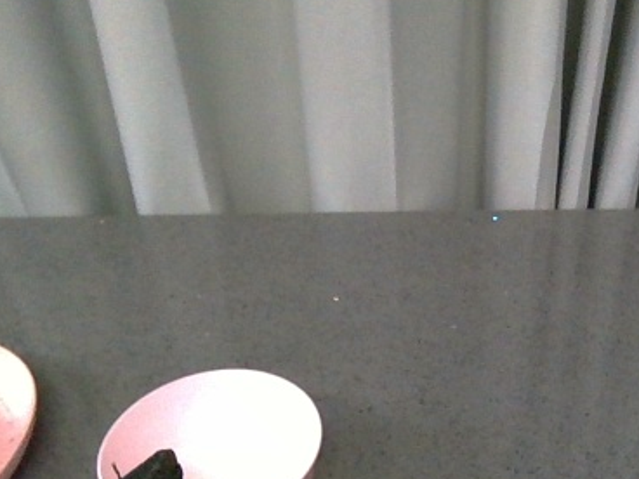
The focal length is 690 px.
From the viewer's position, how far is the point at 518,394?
46.0cm

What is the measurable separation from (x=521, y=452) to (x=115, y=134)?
1.776 feet

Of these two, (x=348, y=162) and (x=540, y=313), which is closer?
(x=540, y=313)

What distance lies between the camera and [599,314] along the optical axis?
0.541 metres

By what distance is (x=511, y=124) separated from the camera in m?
0.685

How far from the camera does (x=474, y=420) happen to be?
440 mm

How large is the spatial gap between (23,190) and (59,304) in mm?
210

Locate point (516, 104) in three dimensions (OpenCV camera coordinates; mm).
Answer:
(192, -131, 672)

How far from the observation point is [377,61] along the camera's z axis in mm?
656

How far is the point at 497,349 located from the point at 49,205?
521 mm

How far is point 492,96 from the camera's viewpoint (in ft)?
2.262

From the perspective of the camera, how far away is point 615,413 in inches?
17.02

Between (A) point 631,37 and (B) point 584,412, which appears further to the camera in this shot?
(A) point 631,37

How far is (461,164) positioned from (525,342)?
27.4 centimetres

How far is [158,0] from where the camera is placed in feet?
2.163

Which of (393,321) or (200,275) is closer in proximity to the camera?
(393,321)

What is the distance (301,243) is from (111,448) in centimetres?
33.6

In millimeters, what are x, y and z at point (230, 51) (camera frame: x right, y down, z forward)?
(-84, -180, 709)

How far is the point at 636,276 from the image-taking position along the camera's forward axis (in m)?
0.592

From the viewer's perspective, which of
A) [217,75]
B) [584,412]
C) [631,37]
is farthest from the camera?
[217,75]

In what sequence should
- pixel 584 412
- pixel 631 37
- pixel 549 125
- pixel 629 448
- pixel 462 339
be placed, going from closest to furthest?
pixel 629 448, pixel 584 412, pixel 462 339, pixel 631 37, pixel 549 125

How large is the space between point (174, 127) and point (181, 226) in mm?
102

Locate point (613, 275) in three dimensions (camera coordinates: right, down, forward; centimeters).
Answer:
(26.6, 3.1, 59.9)
